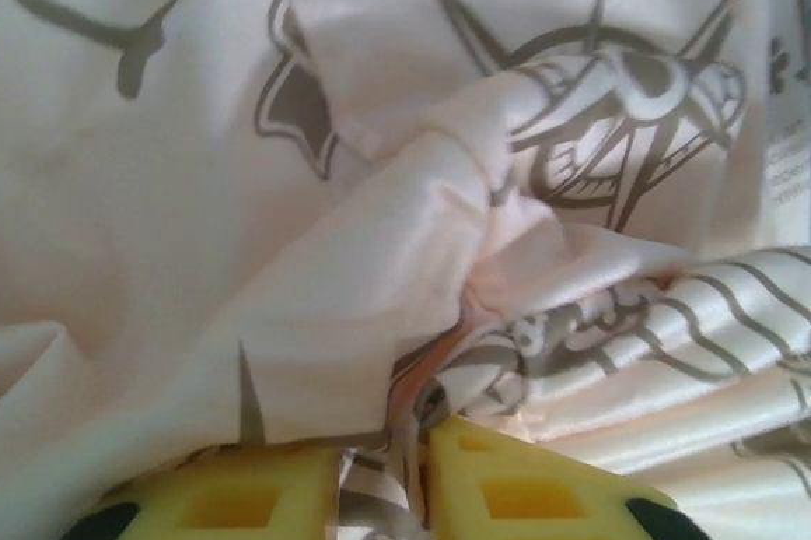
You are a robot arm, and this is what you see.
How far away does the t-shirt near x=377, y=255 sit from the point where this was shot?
77 mm

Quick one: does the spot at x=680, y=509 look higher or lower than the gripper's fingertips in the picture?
lower

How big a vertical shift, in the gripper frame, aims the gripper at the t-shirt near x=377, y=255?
37 mm up

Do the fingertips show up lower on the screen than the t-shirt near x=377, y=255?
yes

